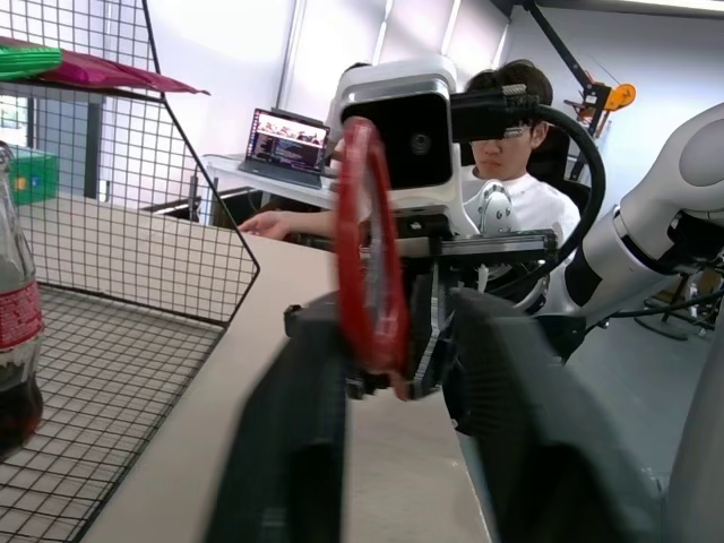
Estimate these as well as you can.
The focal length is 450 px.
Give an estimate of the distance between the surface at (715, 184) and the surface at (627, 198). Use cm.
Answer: 6.3 centimetres
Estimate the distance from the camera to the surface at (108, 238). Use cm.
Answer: 59.5 centimetres
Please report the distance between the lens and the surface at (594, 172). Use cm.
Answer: 20.4 centimetres
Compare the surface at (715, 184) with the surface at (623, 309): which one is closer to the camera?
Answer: the surface at (715, 184)
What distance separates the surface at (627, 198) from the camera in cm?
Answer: 31.7 centimetres
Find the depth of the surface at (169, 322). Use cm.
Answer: 43.7 centimetres
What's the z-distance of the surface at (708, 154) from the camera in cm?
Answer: 25.7 centimetres
